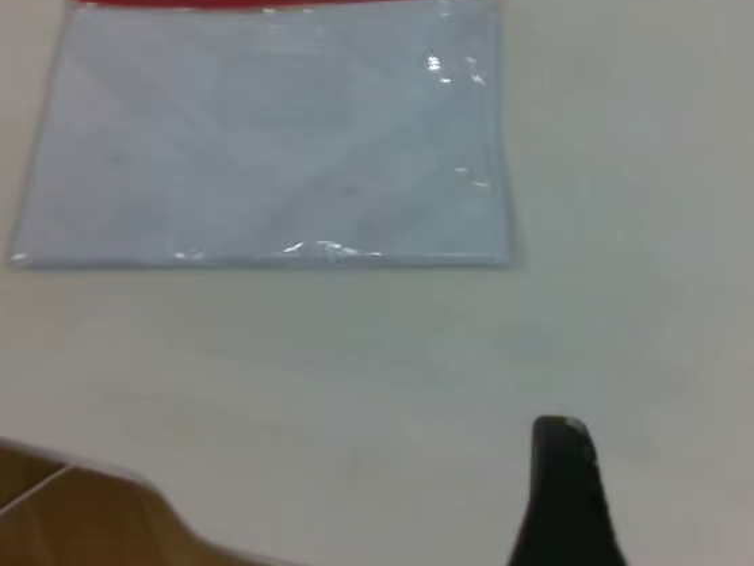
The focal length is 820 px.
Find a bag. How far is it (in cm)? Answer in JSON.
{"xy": [272, 134], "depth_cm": 56.7}
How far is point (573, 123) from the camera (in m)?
0.595
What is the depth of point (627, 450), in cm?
47.6
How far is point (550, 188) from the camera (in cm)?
56.5
